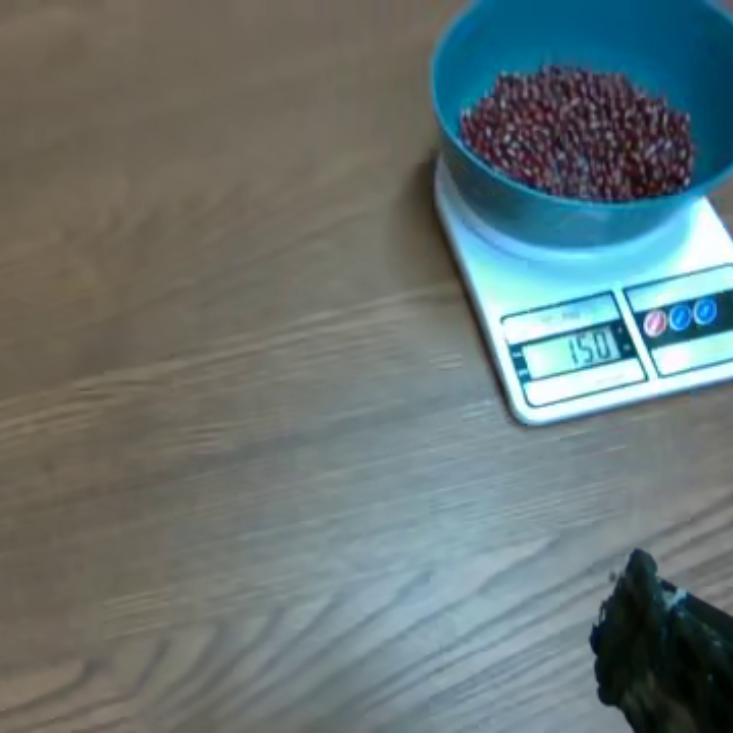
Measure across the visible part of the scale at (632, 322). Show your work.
Physical size ≈ 15.4 cm
Opposite edges: (472, 299), (729, 236)
Size in the image = √((729 - 472)² + (299 - 236)²) = 265 px
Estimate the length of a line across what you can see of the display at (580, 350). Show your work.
Physical size ≈ 5.3 cm
Opposite edges: (525, 364), (616, 341)
Size in the image = √((616 - 525)² + (364 - 341)²) = 94 px
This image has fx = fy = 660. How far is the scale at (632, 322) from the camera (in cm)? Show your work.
Depth = focal length × physical size / size in the image = 660 × 15.4 / 265 = 38.4 cm
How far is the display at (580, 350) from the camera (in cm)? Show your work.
Depth = focal length × physical size / size in the image = 660 × 5.3 / 94 = 37.2 cm
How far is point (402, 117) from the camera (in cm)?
47.1
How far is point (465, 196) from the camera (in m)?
0.371
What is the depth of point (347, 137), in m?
0.467
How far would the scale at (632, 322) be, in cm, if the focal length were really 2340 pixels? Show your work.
Depth = focal length × physical size / size in the image = 2340 × 15.4 / 265 = 136.0 cm
